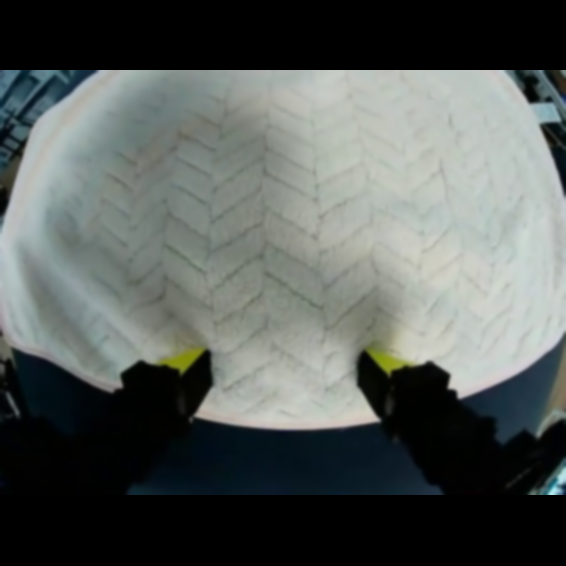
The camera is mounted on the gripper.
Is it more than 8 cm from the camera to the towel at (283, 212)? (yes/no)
Yes.
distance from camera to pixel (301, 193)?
10.4 cm.
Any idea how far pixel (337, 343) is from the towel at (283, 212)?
6.4 cm.
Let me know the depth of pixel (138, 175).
11.1 cm.
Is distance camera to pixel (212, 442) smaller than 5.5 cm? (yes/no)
No.
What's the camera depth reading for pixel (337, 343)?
9.8 cm.
